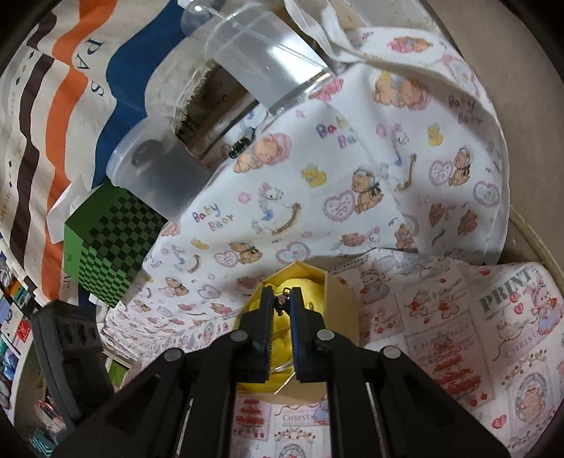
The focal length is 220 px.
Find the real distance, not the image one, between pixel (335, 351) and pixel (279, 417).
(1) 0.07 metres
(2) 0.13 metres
2
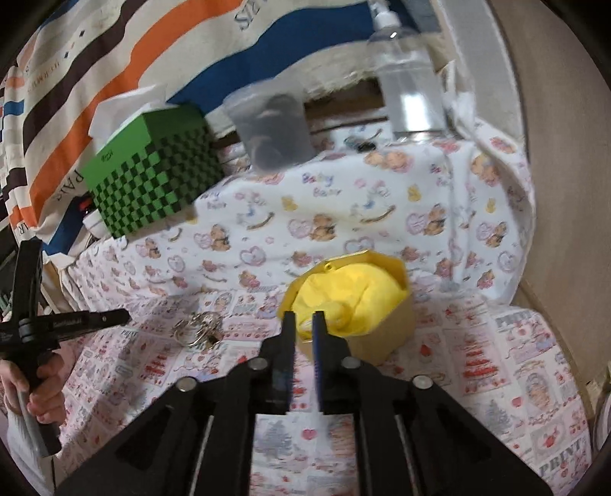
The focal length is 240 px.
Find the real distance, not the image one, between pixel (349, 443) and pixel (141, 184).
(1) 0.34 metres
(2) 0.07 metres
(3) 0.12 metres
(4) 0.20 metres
1
